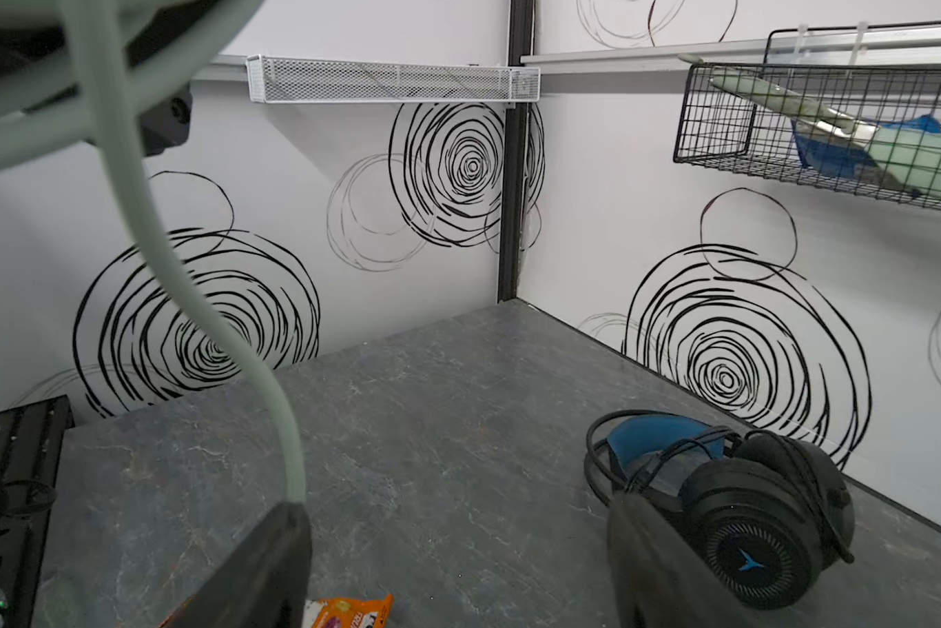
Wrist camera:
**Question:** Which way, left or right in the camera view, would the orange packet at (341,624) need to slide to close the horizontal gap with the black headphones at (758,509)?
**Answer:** right

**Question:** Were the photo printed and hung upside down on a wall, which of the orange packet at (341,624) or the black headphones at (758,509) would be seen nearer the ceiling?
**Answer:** the orange packet

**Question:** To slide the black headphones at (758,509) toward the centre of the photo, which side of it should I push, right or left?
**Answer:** right

